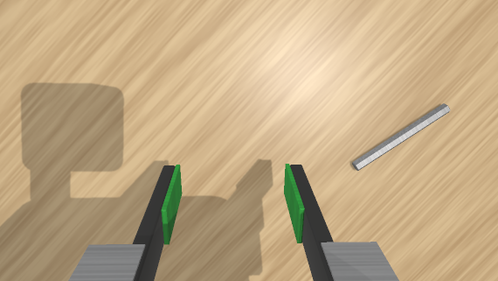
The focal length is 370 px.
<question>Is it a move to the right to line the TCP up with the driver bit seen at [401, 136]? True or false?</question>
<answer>True.</answer>
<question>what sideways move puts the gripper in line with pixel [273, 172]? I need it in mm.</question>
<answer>20 mm right.</answer>
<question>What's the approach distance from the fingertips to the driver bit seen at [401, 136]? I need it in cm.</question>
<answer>2.8 cm.</answer>
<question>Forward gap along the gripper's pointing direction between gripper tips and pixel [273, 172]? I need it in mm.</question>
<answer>25 mm.</answer>
